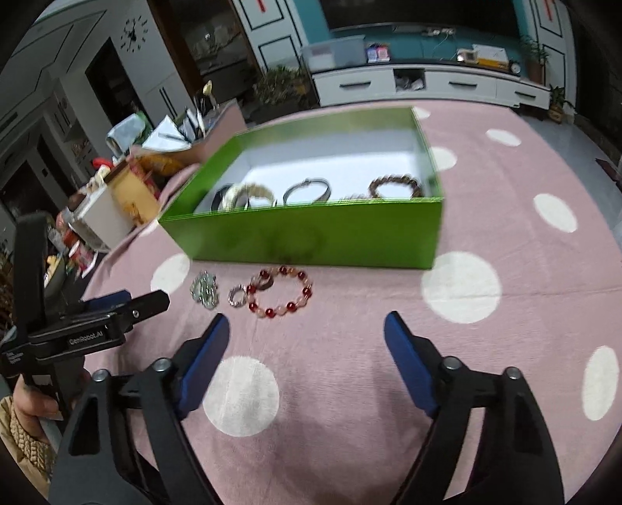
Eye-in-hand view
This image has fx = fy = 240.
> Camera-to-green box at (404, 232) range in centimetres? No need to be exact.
about 16 centimeters
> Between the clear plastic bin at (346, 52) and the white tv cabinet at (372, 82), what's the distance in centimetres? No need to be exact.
about 30 centimeters
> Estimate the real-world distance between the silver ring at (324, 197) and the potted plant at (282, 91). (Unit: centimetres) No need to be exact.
about 188 centimeters
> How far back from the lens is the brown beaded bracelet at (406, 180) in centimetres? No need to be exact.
about 25 centimeters
